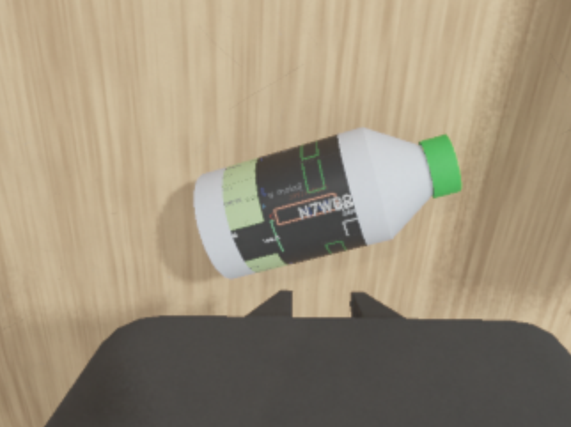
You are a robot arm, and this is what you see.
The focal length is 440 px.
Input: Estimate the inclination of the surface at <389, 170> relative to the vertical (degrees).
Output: 46
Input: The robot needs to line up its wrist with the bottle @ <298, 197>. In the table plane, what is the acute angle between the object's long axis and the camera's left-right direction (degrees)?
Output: 18
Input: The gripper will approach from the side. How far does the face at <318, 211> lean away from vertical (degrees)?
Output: 81
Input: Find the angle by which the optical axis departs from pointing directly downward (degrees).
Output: 23
